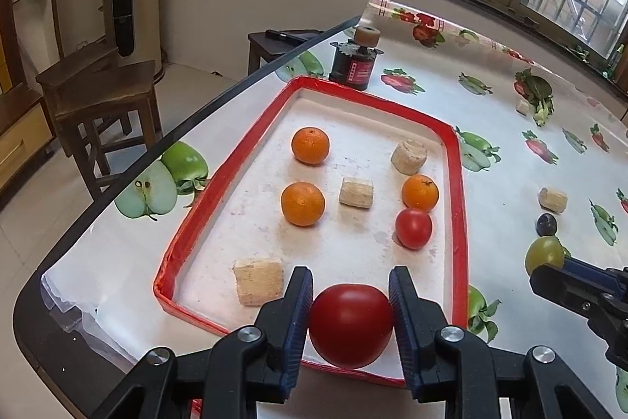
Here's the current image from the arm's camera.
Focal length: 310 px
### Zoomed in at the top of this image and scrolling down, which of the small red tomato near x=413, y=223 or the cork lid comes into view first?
The cork lid

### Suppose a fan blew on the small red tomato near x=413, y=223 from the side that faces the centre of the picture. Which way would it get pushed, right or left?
Right

